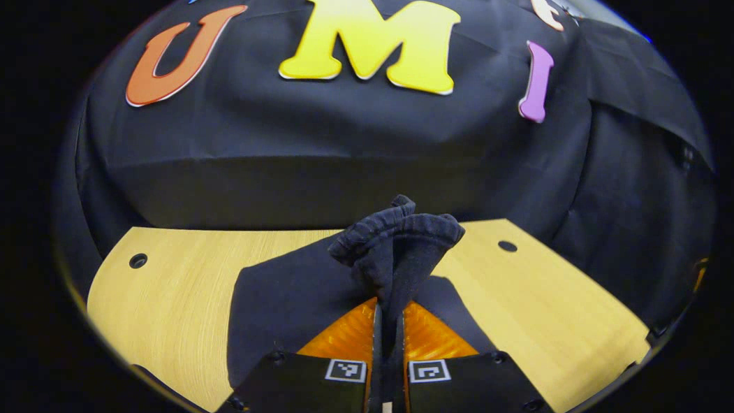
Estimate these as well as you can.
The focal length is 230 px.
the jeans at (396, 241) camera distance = 0.129 m
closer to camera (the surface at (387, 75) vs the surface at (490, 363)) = The surface at (490, 363)
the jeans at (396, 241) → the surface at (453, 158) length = 0.356 m
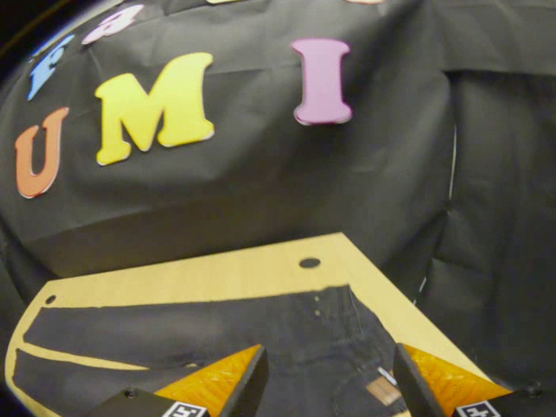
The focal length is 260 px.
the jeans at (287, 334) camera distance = 0.345 m
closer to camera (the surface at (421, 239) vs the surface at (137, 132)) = The surface at (137, 132)
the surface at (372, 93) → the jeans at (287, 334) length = 0.721 m
